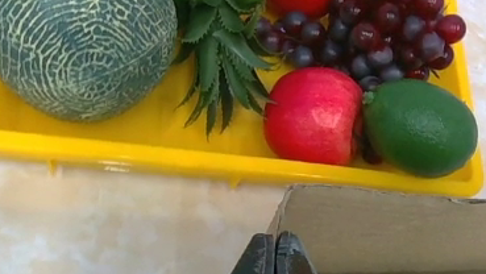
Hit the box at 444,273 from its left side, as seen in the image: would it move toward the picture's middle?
no
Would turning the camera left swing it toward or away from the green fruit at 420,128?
away from
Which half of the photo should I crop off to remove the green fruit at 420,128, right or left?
right
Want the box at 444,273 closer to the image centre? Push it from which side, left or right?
right
